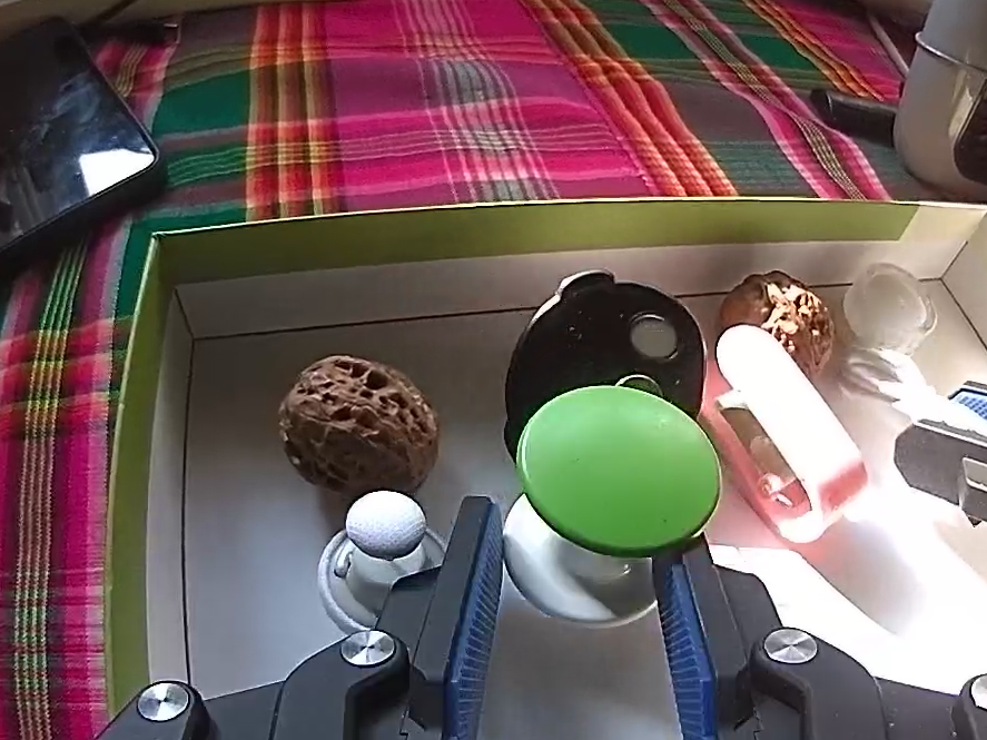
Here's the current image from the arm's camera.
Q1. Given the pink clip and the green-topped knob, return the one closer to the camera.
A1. green-topped knob

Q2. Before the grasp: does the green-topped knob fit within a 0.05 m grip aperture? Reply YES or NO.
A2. YES.

